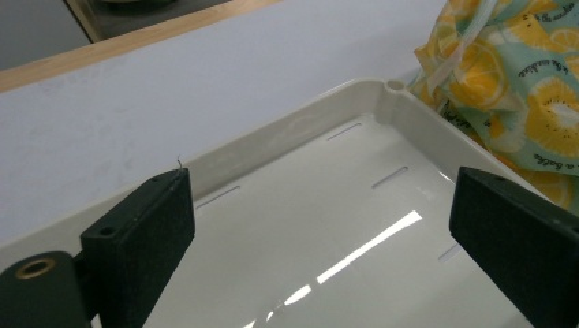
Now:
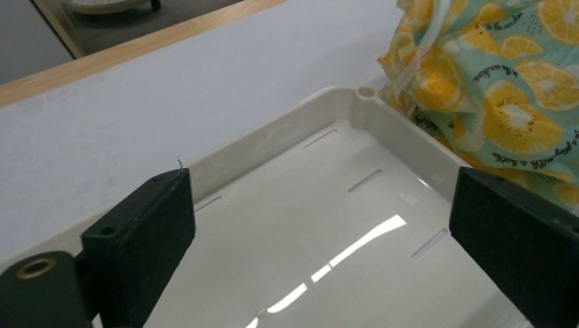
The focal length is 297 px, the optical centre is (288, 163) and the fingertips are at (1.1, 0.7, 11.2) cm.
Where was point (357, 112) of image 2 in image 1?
[383, 106]
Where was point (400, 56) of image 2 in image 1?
[441, 48]
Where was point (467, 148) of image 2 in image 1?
[505, 148]
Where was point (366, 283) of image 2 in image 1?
[386, 280]
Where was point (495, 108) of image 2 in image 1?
[541, 106]
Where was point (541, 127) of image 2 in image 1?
out of view
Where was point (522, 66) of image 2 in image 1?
[570, 62]
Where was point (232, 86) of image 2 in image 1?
[253, 75]
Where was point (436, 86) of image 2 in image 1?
[475, 81]
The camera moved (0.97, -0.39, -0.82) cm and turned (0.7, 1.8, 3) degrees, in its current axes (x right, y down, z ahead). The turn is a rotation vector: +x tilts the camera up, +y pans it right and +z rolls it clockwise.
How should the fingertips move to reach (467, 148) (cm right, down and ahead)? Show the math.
Same point in image 1: (505, 148)
Lens distortion: small
Without the rotation = (505, 148) rotated by (-0.7, -1.8, -3) degrees = (490, 141)
Shift in x = 490 − 467 = 23 px
Pixels from centre = 490 − 288 = 202 px
Depth = (focal length × move right − pixels from centre × move ahead) / shift = (297 × 0.97 − 202 × (-0.82)) / 23 = (288.09 − (-165.64)) / 23 = 453.73 / 23 = 19.7 cm
Right of the camera = (x − centre x) × depth / focal length = (467 − 288) × 19.7 / 297 = 11.9 cm
Down from the camera = (y − centre y) × depth / focal length = (148 − 163) × 19.7 / 297 = -1.0 cm
From the fingertips = (right, down, depth) − fingertips = (11.9, -1.0, 19.7) − (1.1, 0.7, 11.2) = (10.8, -1.7, 8.5) cm
Between the fingers? no
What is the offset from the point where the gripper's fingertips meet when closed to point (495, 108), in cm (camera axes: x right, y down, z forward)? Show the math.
Same point in image 1: (541, 106)
Lens distortion: small
Without the rotation = (541, 106) rotated by (-0.7, -1.8, -3) degrees = (522, 99)
Shift in x = 522 − 495 = 27 px
Pixels from centre = 522 − 288 = 234 px
Depth = (focal length × move right − pixels from centre × move ahead) / shift = (297 × 0.97 − 234 × (-0.82)) / 27 = (288.09 − (-191.88)) / 27 = 479.97 / 27 = 17.8 cm
Right of the camera ≈ 12.6 cm
Down from the camera ≈ -3.3 cm
From the fingertips = (right, down, depth) − fingertips = (12.6, -3.3, 17.8) − (1.1, 0.7, 11.2) = (11.5, -4.0, 6.6) cm
Between the fingers? no
